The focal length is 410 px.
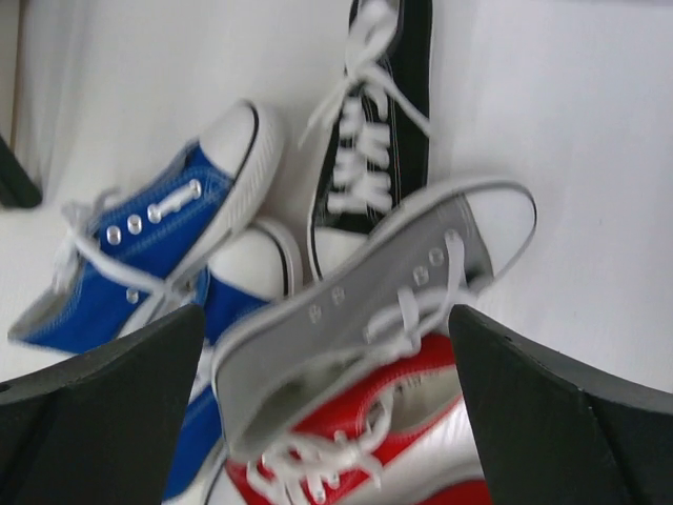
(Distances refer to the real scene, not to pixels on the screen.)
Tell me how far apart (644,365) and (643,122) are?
7.17 inches

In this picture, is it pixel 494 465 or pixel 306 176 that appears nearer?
pixel 494 465

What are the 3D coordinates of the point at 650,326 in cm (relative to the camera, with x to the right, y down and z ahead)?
(23.4, 5.3, 30.4)

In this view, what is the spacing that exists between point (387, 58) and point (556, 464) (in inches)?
9.19

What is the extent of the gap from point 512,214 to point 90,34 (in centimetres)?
40.5

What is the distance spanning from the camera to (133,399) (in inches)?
3.74

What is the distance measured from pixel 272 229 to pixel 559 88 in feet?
0.810

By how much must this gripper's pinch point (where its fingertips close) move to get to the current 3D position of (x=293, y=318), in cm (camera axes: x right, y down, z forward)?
(-2.2, 1.7, 9.9)

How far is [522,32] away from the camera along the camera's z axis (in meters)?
0.319

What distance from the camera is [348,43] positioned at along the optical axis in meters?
0.237

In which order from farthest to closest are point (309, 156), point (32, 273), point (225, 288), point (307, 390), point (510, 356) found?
1. point (32, 273)
2. point (309, 156)
3. point (225, 288)
4. point (307, 390)
5. point (510, 356)

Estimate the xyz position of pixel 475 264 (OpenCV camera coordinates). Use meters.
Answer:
(0.089, 0.006, 0.263)

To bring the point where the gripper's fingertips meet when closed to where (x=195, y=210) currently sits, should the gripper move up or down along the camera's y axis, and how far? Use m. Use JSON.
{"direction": "up", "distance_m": 0.051}

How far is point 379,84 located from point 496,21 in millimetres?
148

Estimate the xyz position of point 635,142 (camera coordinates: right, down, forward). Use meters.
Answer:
(0.225, -0.085, 0.306)

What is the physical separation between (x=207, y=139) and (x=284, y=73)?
10.3 centimetres

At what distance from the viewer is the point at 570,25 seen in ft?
1.030

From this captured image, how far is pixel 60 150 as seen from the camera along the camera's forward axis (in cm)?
38.6

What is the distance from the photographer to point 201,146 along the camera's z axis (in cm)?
29.4

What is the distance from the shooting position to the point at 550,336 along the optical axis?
1.034 feet

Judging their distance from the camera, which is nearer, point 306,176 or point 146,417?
point 146,417

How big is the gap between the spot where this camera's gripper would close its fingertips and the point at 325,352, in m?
0.084

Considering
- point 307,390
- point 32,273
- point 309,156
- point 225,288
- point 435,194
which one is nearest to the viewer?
point 307,390

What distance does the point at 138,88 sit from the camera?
0.372 meters

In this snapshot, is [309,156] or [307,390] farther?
[309,156]

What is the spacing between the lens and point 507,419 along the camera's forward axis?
10.2cm

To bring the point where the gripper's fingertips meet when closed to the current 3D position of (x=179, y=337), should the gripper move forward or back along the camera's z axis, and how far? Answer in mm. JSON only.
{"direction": "back", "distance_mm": 26}
